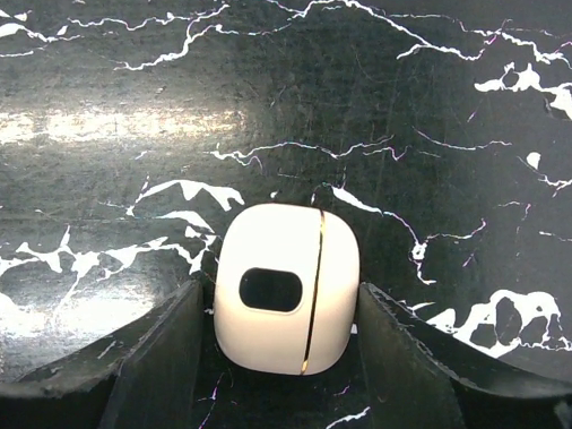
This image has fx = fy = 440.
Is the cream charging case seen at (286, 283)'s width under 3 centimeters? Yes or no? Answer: no
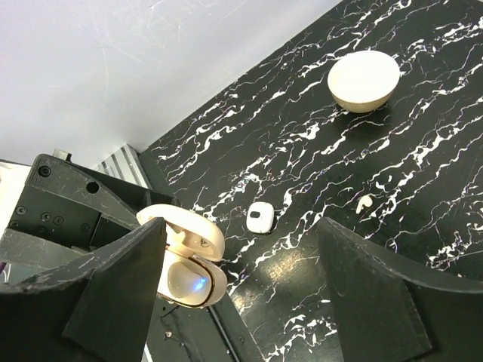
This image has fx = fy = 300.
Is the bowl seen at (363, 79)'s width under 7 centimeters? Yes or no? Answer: no
